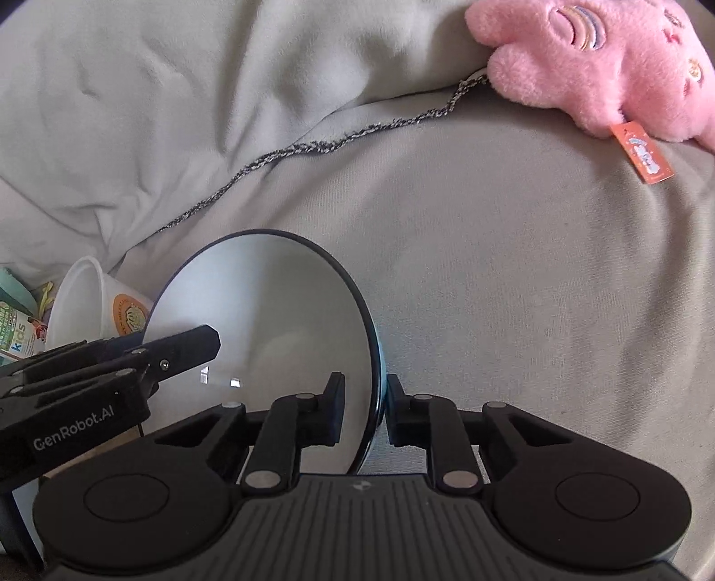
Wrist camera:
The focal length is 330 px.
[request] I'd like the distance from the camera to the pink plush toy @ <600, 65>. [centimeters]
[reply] 14.4 centimeters.
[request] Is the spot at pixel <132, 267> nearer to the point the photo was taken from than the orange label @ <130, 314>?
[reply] Nope.
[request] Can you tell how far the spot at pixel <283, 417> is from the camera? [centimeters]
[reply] 7.9 centimeters.
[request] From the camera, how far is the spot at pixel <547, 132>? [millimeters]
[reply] 204 millimeters.
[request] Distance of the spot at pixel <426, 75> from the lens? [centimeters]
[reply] 23.9 centimeters.
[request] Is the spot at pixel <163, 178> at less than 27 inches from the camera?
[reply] Yep.
